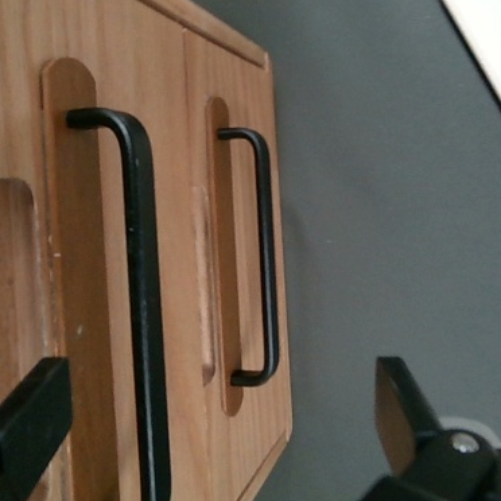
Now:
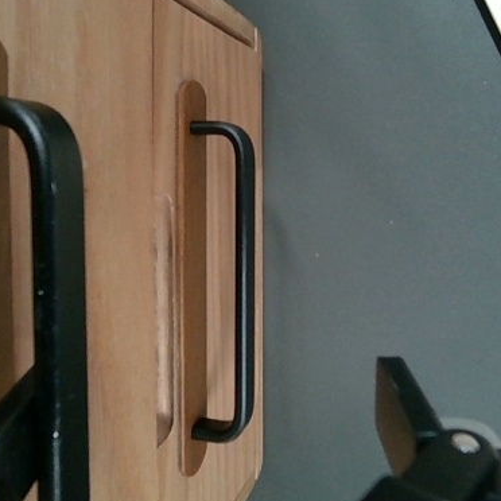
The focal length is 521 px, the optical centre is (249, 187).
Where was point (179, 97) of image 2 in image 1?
[207, 110]
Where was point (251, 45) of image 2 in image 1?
[262, 66]
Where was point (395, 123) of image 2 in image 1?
[388, 124]
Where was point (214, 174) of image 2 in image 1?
[238, 172]
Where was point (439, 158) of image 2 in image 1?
[427, 151]
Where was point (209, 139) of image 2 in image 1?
[232, 143]
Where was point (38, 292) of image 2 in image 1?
[129, 230]
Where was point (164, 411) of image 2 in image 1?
[208, 362]
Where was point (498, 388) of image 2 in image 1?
[492, 347]
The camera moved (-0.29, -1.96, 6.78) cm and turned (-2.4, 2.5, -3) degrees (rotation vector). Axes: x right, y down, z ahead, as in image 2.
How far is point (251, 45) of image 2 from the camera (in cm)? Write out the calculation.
Match in image 1: (262, 66)
Lens distortion: small
Without the rotation = (262, 66) rotated by (2.4, -2.5, 3) degrees = (246, 43)
Shift in x = 246 − 251 = -5 px, too small to triangulate
Depth by eye ≈ 37.9 cm
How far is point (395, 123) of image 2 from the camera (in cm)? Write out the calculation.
Match in image 1: (388, 124)
Lens distortion: small
Without the rotation = (388, 124) rotated by (2.4, -2.5, 3) degrees = (368, 109)
Shift in x = 368 − 395 = -27 px
Pixels from centre = 368 − 249 = 119 px
Depth = (focal length × move right − pixels from centre × move ahead) / shift = (521 × (-0.29) − 119 × 6.78) / (-27) = (-151.09 − 806.82) / (-27) = -957.91 / (-27) = 35.5 cm
